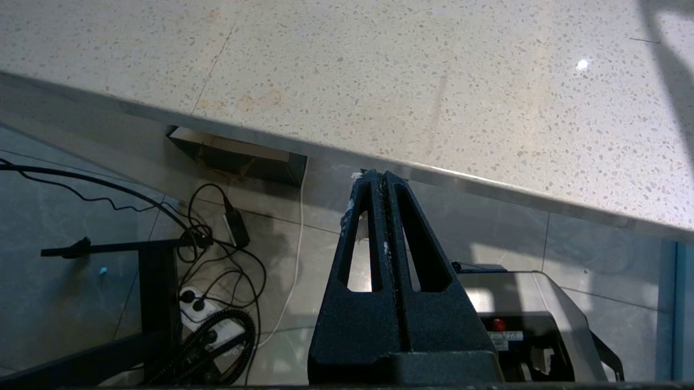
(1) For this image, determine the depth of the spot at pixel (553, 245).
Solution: 1024 millimetres.
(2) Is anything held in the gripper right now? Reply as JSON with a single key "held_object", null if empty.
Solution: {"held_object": null}
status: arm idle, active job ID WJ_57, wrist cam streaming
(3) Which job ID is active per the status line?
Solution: The active job ID is WJ_57.
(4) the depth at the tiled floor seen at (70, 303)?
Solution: 1101 millimetres.
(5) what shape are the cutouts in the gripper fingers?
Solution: Long, tapered slots
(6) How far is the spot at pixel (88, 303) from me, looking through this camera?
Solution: 1097 millimetres.
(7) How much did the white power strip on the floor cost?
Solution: The photo can't show what the power strip cost.
